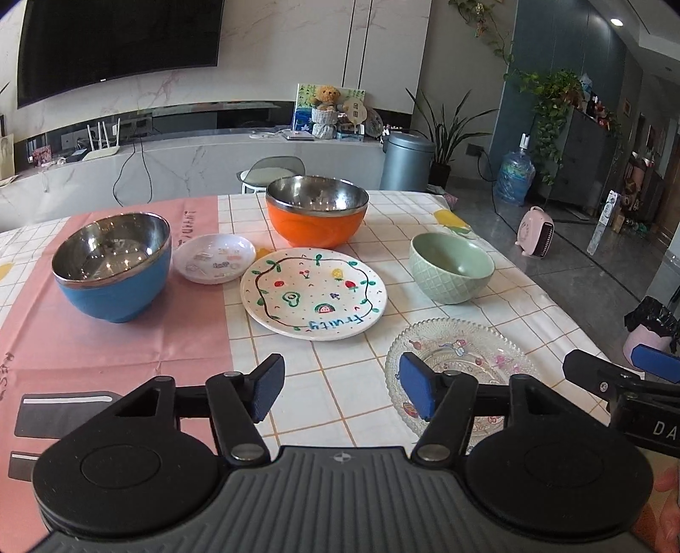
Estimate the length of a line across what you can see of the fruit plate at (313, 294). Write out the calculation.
Actual size ~ 14.2 cm
Opposite edges: (239, 287), (387, 302)
Size in the image = sqrt((387 - 239)**2 + (302 - 287)**2) = 149 px
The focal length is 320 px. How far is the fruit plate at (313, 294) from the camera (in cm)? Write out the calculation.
Distance from the camera = focal length * actual size / size in the image = 320 * 14.2 / 149 = 30.5 cm
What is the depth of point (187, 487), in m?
0.044
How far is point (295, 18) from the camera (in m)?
1.183
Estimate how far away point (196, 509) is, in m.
0.040
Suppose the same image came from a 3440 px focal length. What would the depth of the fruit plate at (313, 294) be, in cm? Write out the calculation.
Distance from the camera = focal length * actual size / size in the image = 3440 * 14.2 / 149 = 327.8 cm
